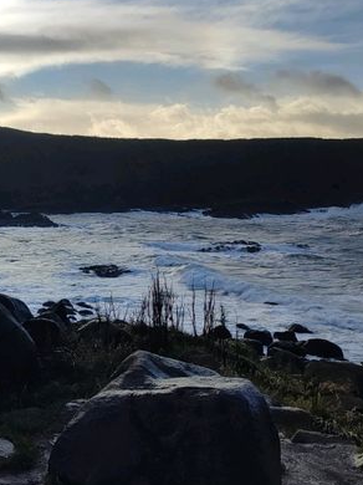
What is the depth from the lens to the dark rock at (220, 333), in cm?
1248.0
